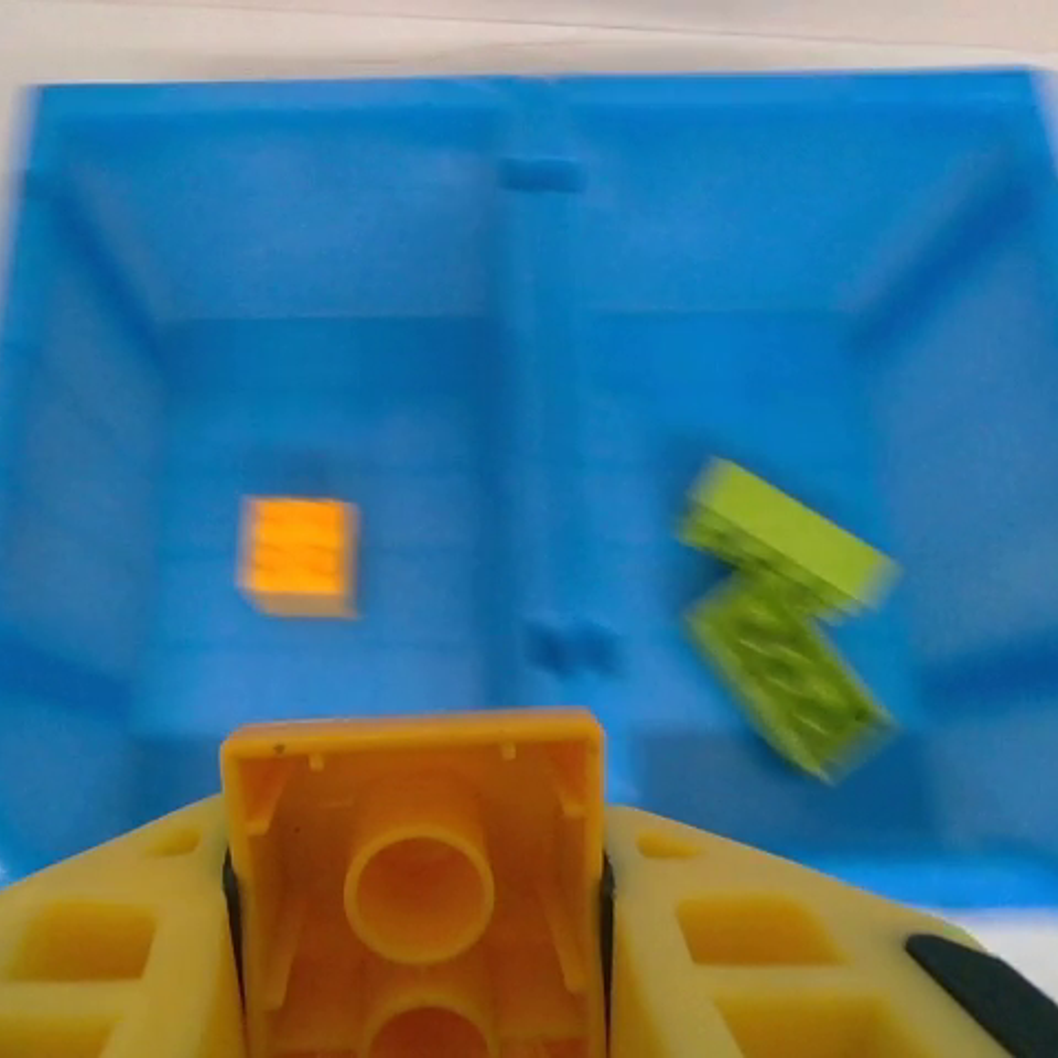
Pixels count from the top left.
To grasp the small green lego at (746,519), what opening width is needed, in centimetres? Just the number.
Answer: 2.6
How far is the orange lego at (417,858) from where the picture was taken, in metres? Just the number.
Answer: 0.072
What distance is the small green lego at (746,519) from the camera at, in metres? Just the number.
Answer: 0.296
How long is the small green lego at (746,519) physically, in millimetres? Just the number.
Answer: 68
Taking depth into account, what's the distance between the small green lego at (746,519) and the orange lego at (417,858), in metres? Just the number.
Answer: 0.252
